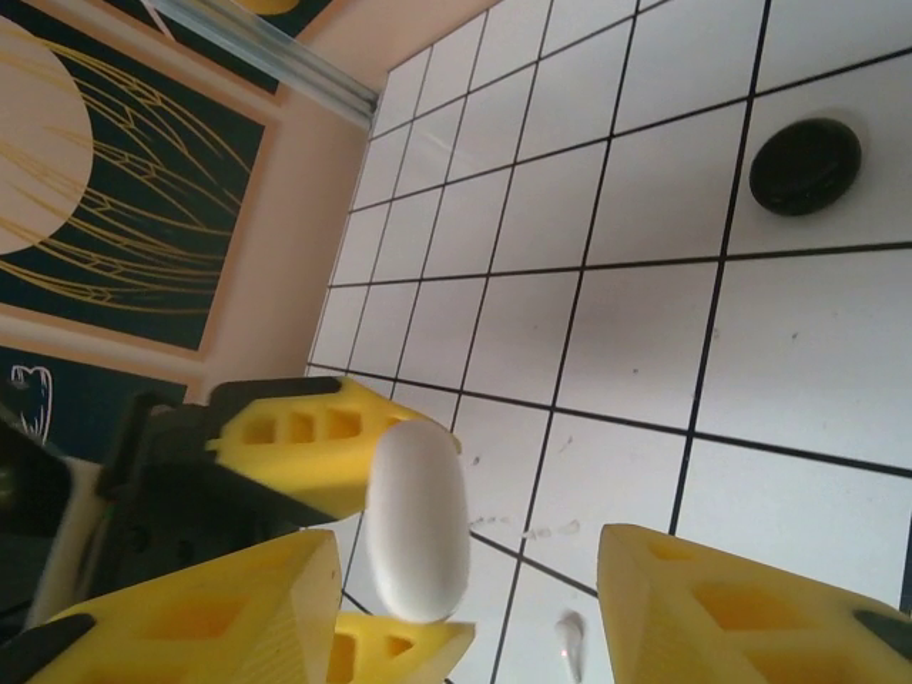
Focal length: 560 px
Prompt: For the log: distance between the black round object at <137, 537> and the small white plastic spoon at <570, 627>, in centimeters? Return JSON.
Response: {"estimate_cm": 25.9}

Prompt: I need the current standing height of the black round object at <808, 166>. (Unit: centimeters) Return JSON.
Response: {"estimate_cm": 1.9}

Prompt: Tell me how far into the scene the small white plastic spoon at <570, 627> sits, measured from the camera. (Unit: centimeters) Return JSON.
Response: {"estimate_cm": 32.6}

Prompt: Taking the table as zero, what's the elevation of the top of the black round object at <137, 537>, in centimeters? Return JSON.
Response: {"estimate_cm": 25.4}

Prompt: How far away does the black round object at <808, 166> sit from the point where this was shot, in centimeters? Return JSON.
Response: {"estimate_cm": 27.3}

